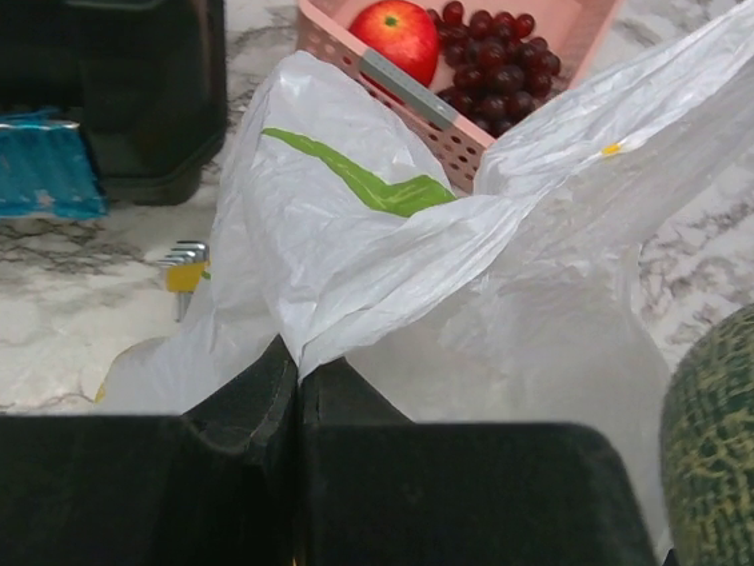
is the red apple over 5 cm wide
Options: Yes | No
Yes
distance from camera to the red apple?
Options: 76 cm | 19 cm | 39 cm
39 cm
